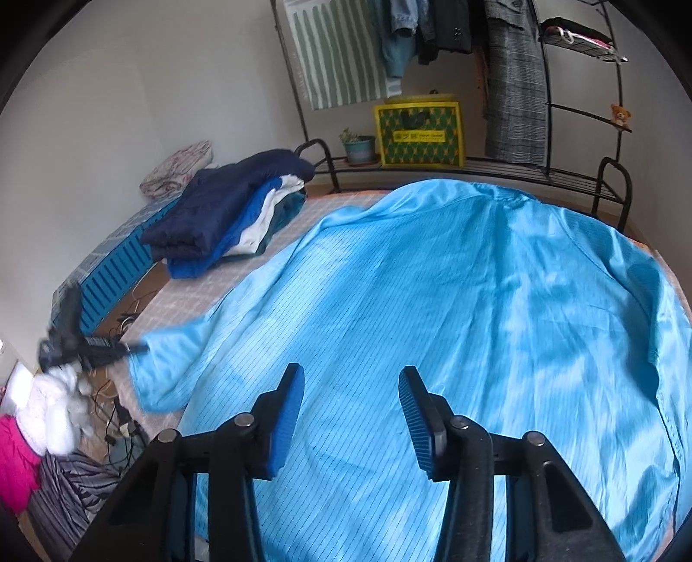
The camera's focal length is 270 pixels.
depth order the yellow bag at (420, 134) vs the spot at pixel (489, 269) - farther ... the yellow bag at (420, 134)
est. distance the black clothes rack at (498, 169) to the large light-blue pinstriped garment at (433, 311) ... 36.9 inches
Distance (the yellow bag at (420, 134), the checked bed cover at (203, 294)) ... 35.6 inches
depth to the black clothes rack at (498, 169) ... 33.8 inches
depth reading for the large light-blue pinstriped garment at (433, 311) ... 11.2 inches
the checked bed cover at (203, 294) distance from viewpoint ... 17.9 inches
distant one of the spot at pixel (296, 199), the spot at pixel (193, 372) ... the spot at pixel (296, 199)
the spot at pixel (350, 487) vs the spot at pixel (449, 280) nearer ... the spot at pixel (350, 487)
